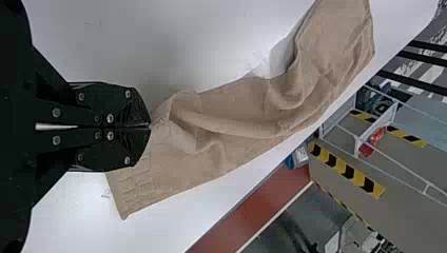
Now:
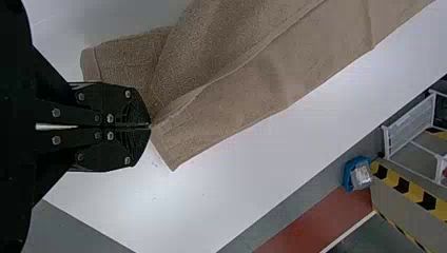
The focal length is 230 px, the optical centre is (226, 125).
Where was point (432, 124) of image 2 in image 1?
[354, 107]
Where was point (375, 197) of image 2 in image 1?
[312, 171]
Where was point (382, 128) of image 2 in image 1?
hidden
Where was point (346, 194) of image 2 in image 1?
[289, 171]
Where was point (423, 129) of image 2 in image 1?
[346, 112]
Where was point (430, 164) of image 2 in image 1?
[351, 143]
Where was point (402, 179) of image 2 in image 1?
[331, 155]
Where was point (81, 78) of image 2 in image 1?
hidden
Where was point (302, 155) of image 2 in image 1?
[244, 174]
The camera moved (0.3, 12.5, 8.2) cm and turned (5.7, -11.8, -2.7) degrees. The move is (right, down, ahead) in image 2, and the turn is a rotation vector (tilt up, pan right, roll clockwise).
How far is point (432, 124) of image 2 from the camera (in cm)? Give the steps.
Same point in image 1: (354, 107)
Lens distortion: small
With the camera's turn undone = (354, 107) rotated by (-5.7, 11.8, 2.7) degrees = (425, 137)
Shift in y = 137 - 124 = 13 px
Pixels from centre = 137 - 125 = 12 px
Depth = (focal length * move down - pixels from centre * move ahead) / shift = (230 * 12.5 - 12 * 8.2) / 13 = (2875 - 98.4) / 13 = 2776.6 / 13 = 213.6 cm
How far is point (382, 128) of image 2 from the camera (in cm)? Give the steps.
Same point in image 1: hidden, so can't triangulate
Depth ~ 189.0 cm
